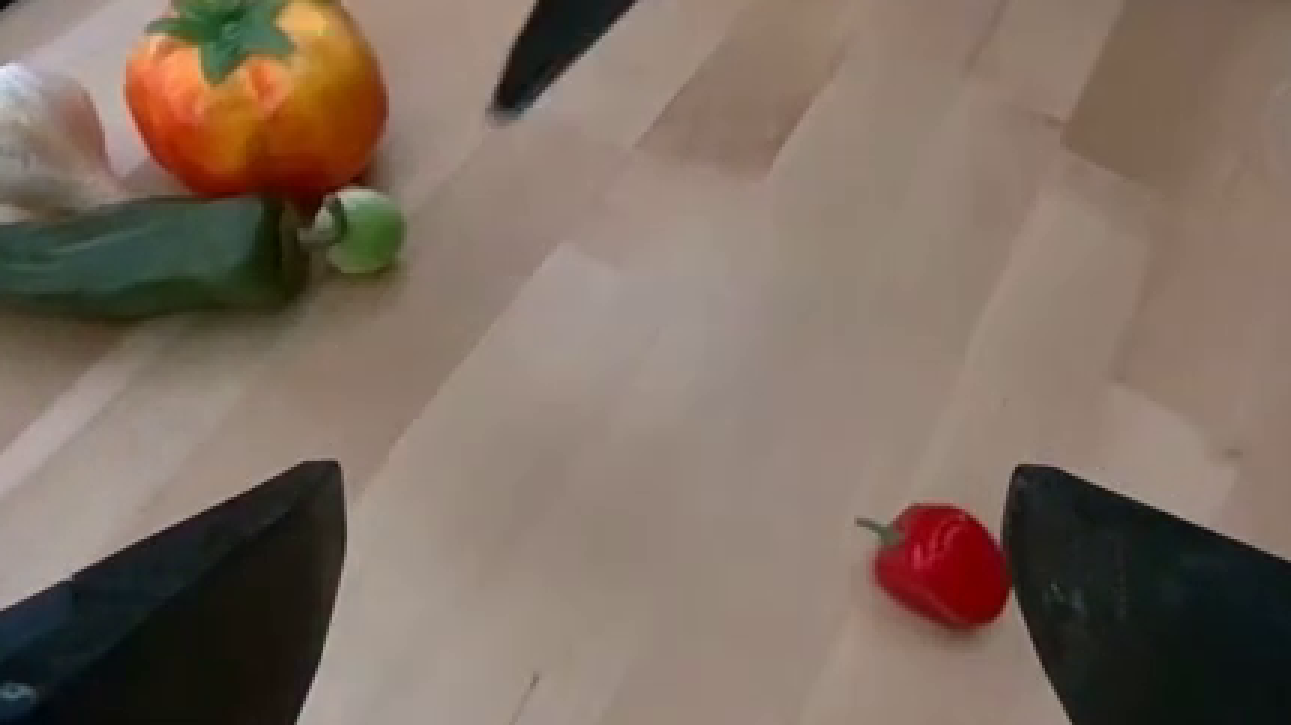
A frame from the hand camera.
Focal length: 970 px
Prompt: Which side of the red pepper @ x=936, y=561 would I tap, right or left as seen in the image, to move it closer to the garlic bulb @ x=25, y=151?
Response: Right

Prompt: Viewing this photo on a small screen that starts at the top and scrolls down, which of the garlic bulb or the red pepper @ x=936, y=561 comes into view last?
Response: The red pepper

Prompt: After a quarter turn clockwise, is the garlic bulb above or below the orange tomato @ x=259, y=94?
Response: Above

Prompt: If this photo were rotated 90 degrees counterclockwise, would the red pepper @ x=936, y=561 be above or below the orange tomato @ x=259, y=94?
Response: Above

